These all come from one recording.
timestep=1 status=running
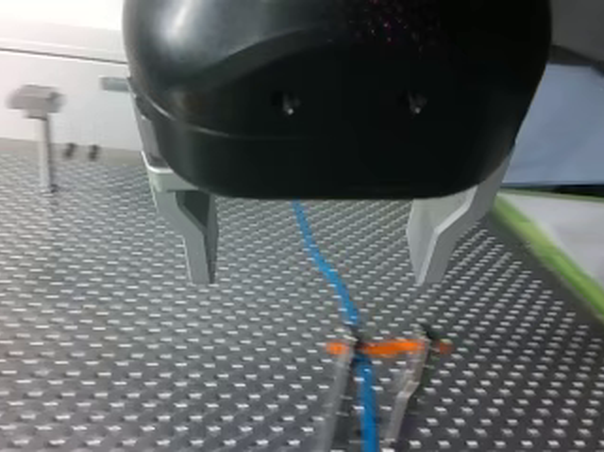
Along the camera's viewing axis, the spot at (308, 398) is 39.4 cm out.
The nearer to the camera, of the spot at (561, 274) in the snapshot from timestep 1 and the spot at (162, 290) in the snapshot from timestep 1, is the spot at (162, 290) in the snapshot from timestep 1.
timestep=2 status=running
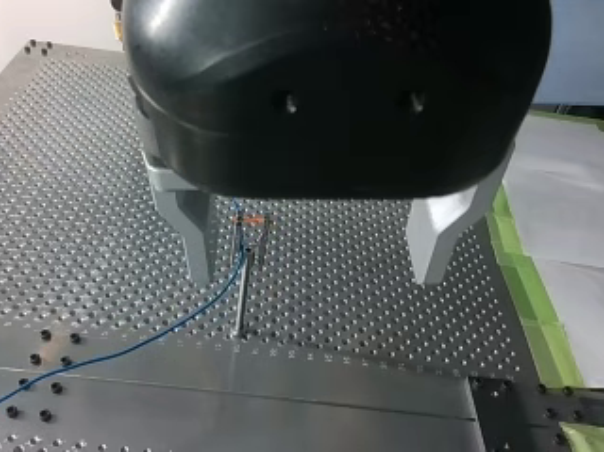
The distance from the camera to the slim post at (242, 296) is 58.6 cm.
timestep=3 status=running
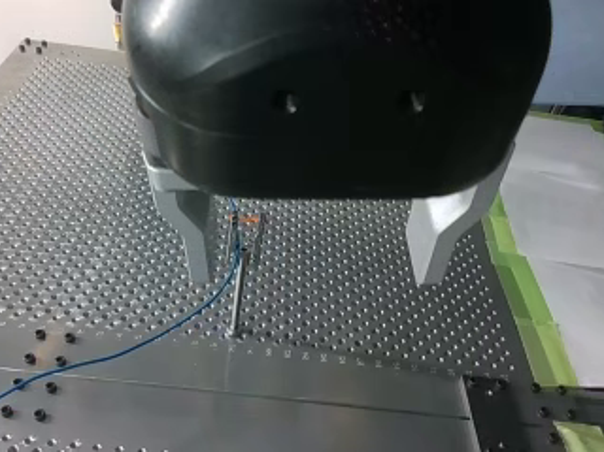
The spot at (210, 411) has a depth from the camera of 54.4 cm.
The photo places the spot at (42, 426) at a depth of 50.5 cm.
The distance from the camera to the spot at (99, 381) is 54.9 cm.
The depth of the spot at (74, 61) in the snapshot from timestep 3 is 102.9 cm.
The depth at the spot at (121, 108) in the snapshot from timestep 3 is 93.4 cm.
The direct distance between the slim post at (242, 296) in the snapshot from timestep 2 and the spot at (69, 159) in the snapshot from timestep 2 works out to 39.3 cm.
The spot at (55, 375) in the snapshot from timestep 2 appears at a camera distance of 54.6 cm.
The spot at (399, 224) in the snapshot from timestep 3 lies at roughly 81.0 cm from the camera.
